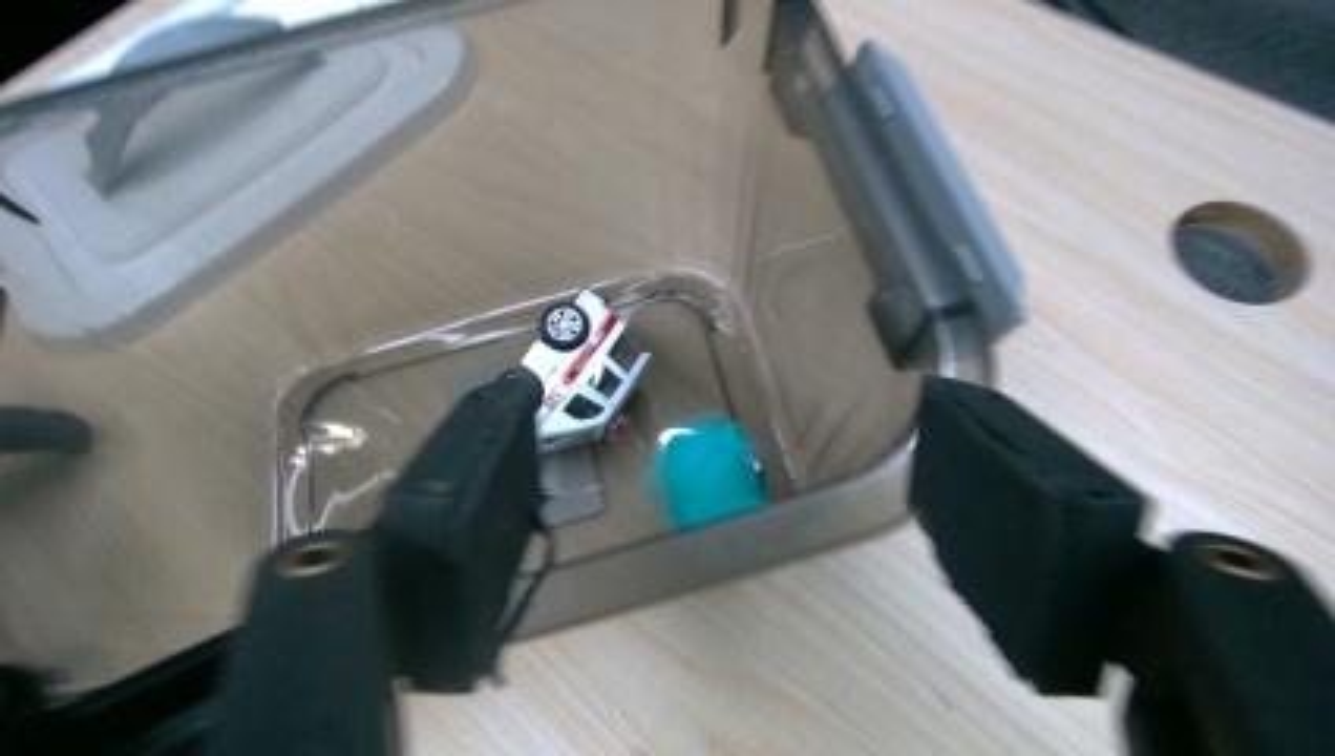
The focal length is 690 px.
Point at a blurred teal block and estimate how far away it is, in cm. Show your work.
Location: (706, 477)
Edge pixels: (655, 488), (756, 454)
Span in pixels = √((756 - 655)² + (488 - 454)²) = 107 px
Actual span ≈ 3.9 cm
Distance from the camera = focal length · actual span / span in pixels = 690 · 3.9 / 107 = 25.1 cm
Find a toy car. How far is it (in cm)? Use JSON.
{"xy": [580, 370], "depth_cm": 23.0}
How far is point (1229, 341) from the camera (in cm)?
25.8
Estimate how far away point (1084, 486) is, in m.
0.069
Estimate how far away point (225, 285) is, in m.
0.310
